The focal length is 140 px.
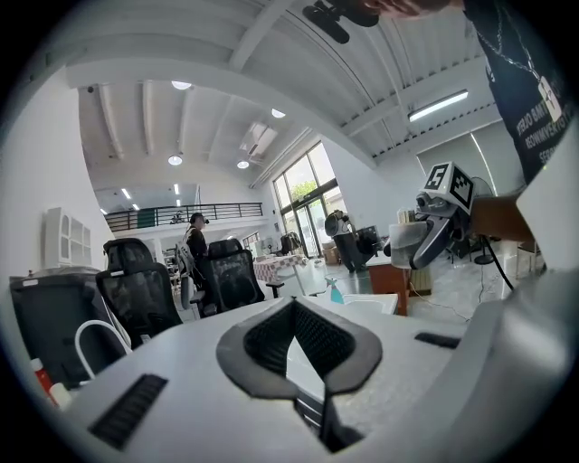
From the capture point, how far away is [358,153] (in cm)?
250.4

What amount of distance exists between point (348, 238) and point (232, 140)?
611.2 cm

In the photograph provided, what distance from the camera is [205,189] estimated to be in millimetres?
6012

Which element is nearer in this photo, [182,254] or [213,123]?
[182,254]

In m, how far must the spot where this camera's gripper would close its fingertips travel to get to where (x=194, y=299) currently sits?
1.057

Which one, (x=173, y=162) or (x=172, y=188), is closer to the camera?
(x=173, y=162)

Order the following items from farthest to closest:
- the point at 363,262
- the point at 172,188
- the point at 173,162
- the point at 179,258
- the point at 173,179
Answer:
the point at 172,188
the point at 173,179
the point at 173,162
the point at 363,262
the point at 179,258

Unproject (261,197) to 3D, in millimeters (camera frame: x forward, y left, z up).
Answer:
(7538, 1664, 1862)

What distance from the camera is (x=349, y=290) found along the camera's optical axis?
2.126 m

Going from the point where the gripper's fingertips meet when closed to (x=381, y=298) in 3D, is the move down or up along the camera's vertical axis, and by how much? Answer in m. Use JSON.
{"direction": "down", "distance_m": 0.378}

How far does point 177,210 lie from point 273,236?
4921 mm

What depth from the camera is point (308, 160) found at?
539.1 cm

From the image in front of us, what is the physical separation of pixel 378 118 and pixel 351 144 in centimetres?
67.0

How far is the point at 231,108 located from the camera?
141.75 inches

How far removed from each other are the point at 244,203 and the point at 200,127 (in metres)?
4.075

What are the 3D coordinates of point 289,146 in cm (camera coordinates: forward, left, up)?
(495.4, 5.3, 337.2)

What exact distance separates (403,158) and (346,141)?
86.17 inches

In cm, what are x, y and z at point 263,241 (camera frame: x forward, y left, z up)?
(658.5, 130.2, -56.7)

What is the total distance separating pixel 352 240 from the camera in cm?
284.2

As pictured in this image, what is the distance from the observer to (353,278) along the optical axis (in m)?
2.622

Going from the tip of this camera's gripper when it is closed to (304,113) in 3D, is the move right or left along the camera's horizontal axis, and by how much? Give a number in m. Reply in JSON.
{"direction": "right", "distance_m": 0.163}

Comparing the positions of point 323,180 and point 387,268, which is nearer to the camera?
point 387,268

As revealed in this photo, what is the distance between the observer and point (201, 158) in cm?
579.2

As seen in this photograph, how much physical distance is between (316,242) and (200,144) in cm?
684.6

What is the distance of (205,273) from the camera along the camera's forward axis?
114.9cm

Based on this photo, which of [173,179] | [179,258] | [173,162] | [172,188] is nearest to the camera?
[179,258]

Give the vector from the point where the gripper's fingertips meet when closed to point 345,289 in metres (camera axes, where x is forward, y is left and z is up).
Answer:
(2.114, -0.964, -1.007)
